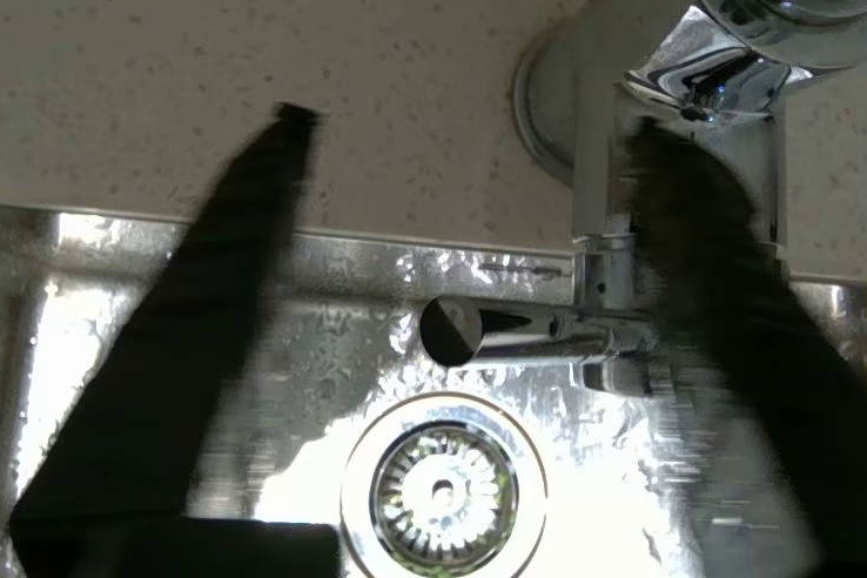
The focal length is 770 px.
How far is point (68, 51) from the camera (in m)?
0.24
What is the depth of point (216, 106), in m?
0.24
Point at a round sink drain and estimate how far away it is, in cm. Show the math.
Position in the image: (447, 490)
Edge pixels: (342, 494), (545, 494)
Span in pixels = 545 − 342 = 203 px
Actual span ≈ 11.8 cm
Distance from the camera = focal length × actual span ÷ span in pixels = 770 × 11.8 ÷ 203 = 44.8 cm
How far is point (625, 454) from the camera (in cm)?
45.2
